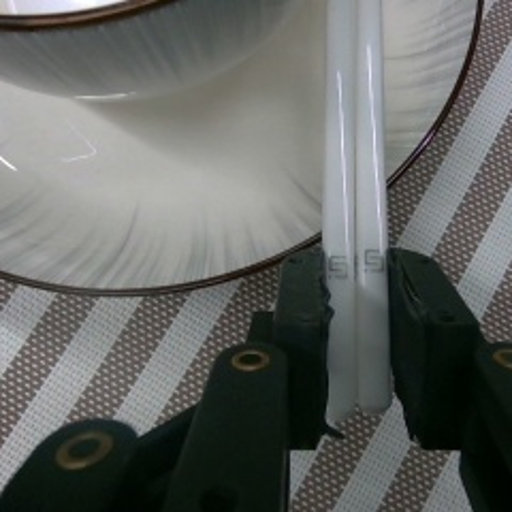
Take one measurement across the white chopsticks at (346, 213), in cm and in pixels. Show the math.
Actual size ≈ 1.2 cm
Opposite edges: (322, 214), (384, 213)
Size in pixels = √((384 − 322)² + (214 − 213)²) = 62 px
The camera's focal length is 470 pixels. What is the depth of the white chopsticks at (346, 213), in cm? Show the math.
Depth = focal length × actual size / size in pixels = 470 × 1.2 / 62 = 9.1 cm
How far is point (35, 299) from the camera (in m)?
0.136
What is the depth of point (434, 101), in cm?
12.0
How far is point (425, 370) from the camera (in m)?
0.074
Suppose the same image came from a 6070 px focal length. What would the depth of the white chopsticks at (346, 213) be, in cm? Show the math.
Depth = focal length × actual size / size in pixels = 6070 × 1.2 / 62 = 117.5 cm
